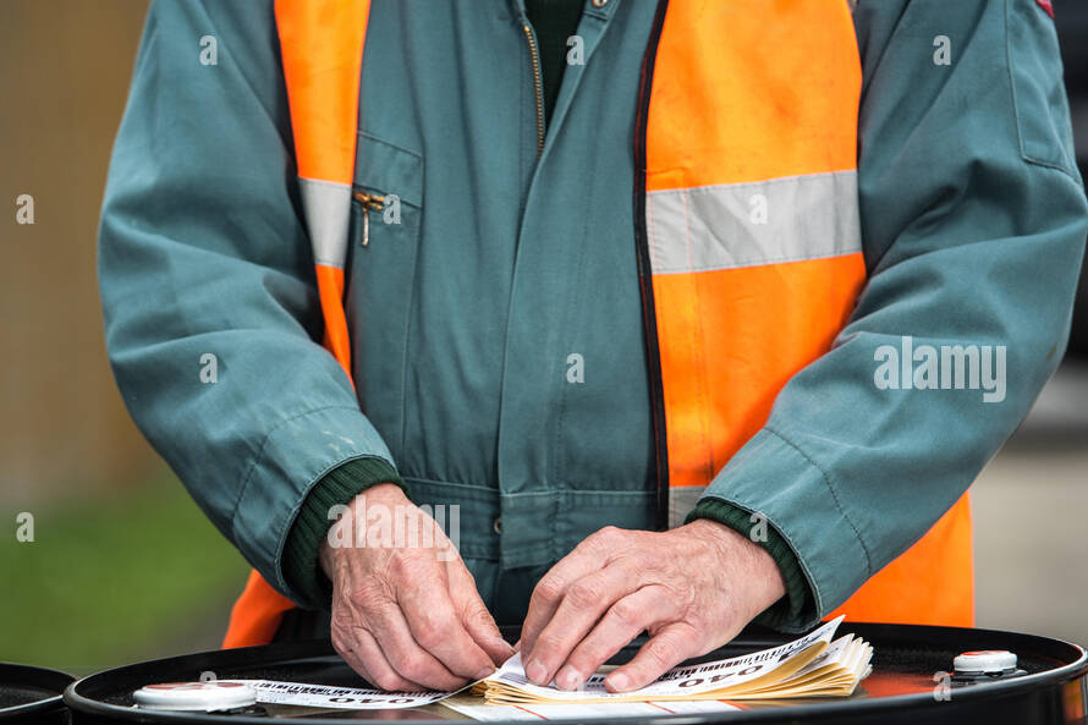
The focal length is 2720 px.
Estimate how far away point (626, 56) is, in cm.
214.8
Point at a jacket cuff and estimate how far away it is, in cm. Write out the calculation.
Location: (323, 520)
Edge pixels: (291, 588), (367, 455)
Size in the image = sqrt((367 - 291)^2 + (588 - 455)^2) = 153 px
Physical size ≈ 11.6 cm
Distance from the camera = focal length * physical size / size in the image = 2720 * 11.6 / 153 = 206.2 cm
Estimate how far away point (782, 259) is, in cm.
213.2
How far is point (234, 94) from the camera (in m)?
2.284
